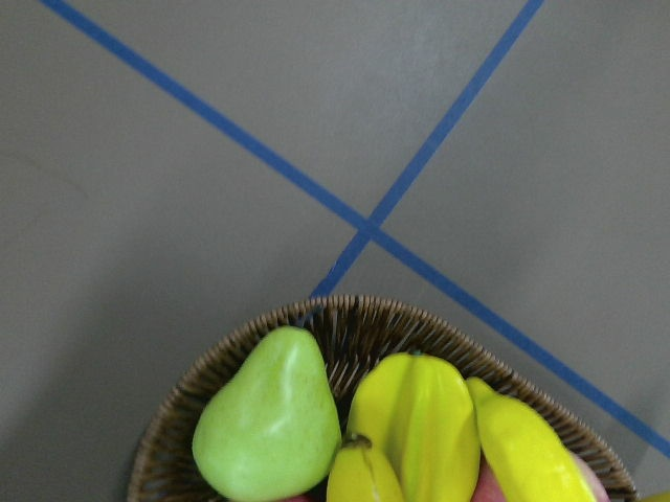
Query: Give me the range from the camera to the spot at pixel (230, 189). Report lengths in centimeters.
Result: 32.7 centimetres
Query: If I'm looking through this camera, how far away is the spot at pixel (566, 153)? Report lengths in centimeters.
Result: 36.4 centimetres
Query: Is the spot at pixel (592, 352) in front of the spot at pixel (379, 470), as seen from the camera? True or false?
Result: false
